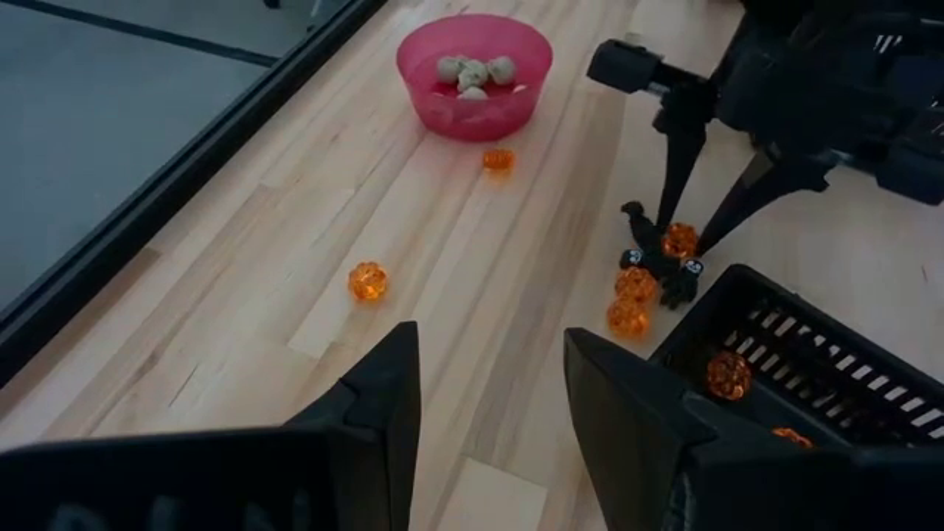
The true width of the orange pumpkin bead at (x=627, y=317) is 2.2 cm.
From the camera's viewpoint, the closer of the orange pumpkin bead at (x=627, y=317) and the pink bowl at (x=480, y=37) is the orange pumpkin bead.
